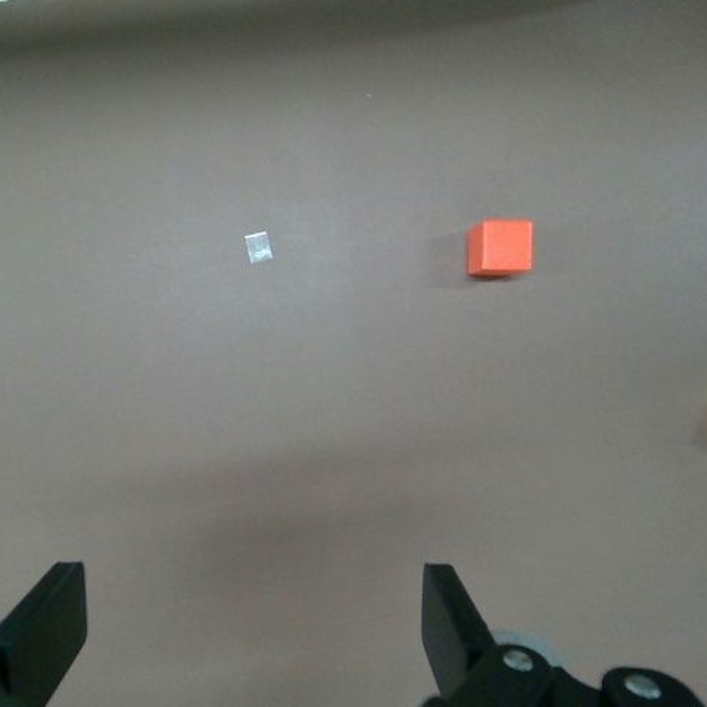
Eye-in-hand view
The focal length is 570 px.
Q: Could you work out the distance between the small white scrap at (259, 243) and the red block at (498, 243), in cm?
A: about 24.1 cm
